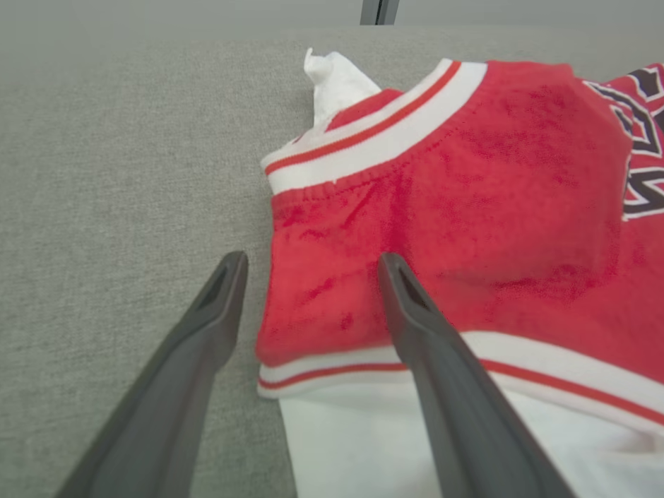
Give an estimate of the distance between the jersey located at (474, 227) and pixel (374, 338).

Estimated: 5.1 cm.

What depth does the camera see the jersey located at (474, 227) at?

Looks like 11.9 cm.

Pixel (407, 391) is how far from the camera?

Roughly 11.4 cm.

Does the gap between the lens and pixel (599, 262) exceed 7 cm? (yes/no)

yes

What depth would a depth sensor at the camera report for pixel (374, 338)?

Maybe 11.2 cm.

